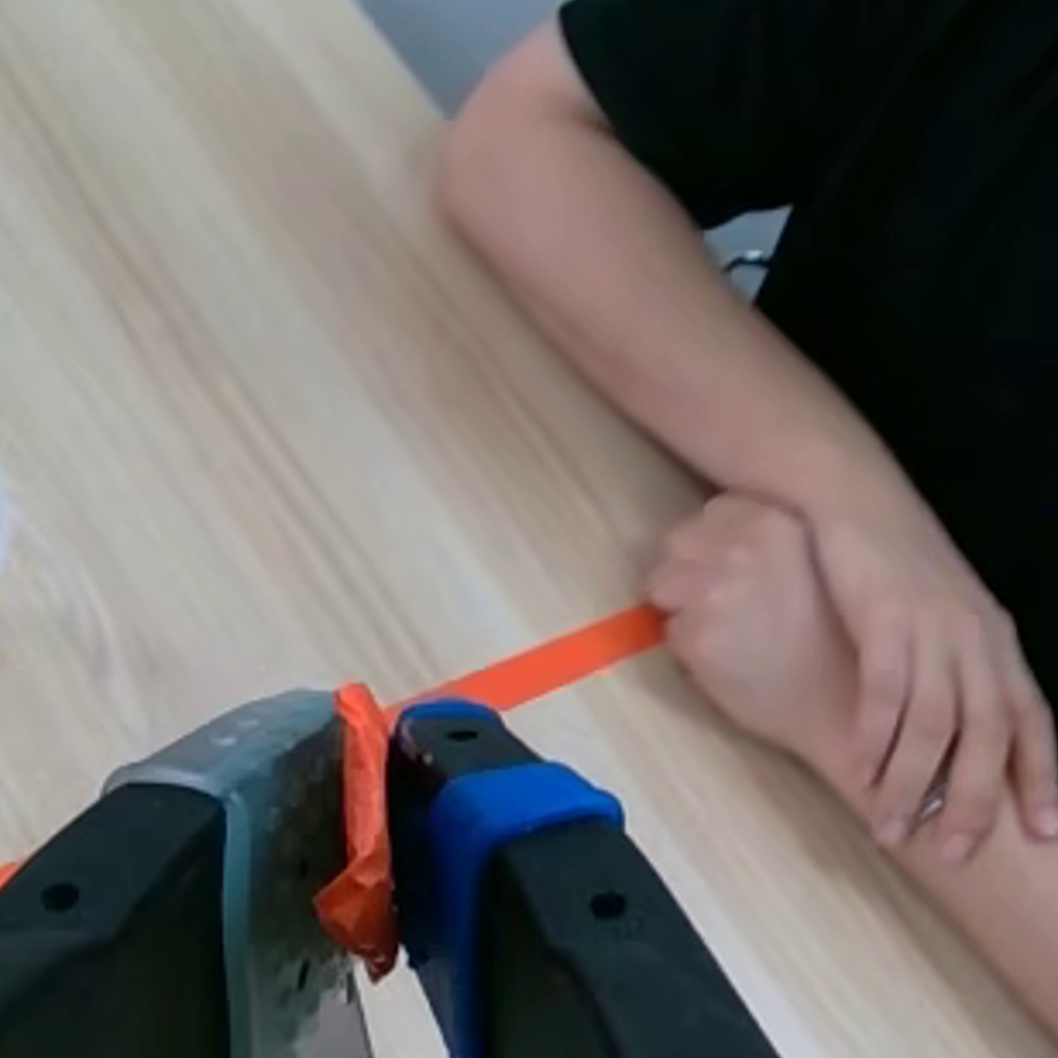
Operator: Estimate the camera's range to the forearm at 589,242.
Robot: About 59.6 centimetres
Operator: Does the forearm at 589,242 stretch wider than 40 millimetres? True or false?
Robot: True
